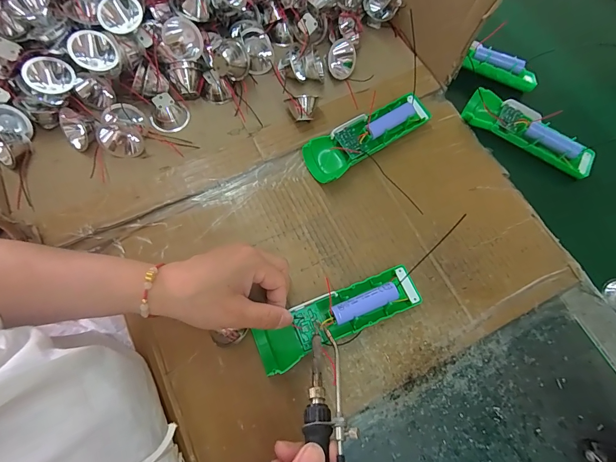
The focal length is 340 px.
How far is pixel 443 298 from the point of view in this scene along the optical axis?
13.67 inches

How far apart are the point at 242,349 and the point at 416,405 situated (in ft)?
0.556

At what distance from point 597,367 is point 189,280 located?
1.244 ft

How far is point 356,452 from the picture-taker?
305 millimetres

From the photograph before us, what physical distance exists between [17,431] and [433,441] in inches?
11.97

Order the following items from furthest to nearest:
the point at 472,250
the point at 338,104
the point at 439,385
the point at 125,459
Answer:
the point at 338,104 > the point at 472,250 > the point at 439,385 > the point at 125,459

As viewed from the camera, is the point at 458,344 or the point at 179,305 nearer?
the point at 179,305

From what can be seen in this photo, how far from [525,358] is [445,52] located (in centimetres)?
33.8

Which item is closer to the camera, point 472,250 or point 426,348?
point 426,348

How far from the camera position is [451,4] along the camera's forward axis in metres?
0.367

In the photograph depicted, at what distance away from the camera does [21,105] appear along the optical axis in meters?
0.340

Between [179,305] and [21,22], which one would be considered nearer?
[179,305]

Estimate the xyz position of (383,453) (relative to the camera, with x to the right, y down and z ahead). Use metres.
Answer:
(0.067, 0.196, 0.304)

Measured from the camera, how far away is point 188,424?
305mm

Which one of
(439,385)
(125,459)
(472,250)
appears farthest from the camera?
(472,250)

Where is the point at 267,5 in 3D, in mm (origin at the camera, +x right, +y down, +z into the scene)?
(-50, -278, 424)

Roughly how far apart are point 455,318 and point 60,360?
0.325 m

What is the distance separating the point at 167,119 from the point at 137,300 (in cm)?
22.4

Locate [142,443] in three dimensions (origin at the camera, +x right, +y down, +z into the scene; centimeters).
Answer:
(-11.3, 14.6, 23.6)

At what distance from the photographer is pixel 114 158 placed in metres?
0.364

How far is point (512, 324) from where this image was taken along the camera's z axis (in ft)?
1.111

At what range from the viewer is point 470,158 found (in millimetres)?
399

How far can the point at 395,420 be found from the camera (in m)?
0.313
